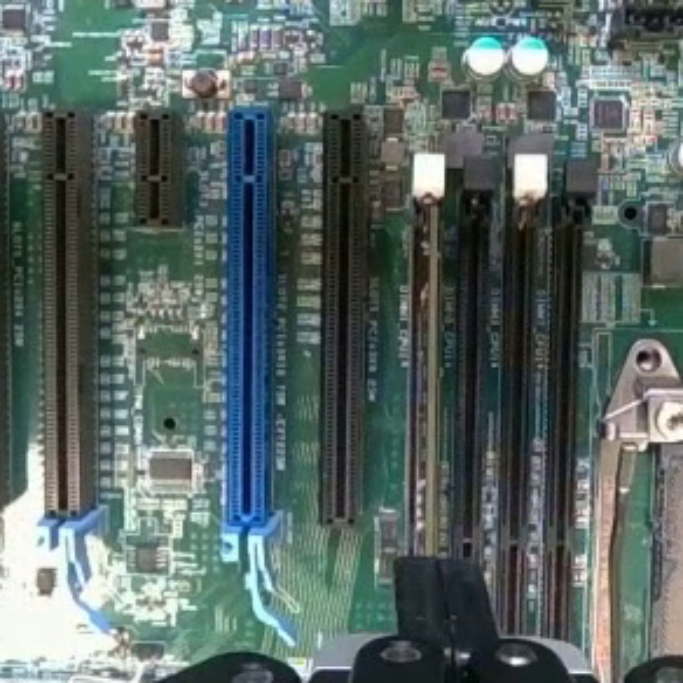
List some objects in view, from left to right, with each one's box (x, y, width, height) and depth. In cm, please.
1. black expansion slot: [42, 112, 54, 405]; 20.2 cm
2. black expansion slot: [133, 110, 54, 119]; 19.9 cm
3. blue expansion slot: [225, 108, 51, 425]; 19.9 cm
4. black expansion slot: [318, 110, 52, 414]; 20.0 cm
5. black expansion slot: [449, 157, 49, 404]; 18.8 cm
6. black memory slot: [496, 201, 47, 433]; 20.1 cm
7. black expansion slot: [543, 159, 53, 482]; 19.2 cm

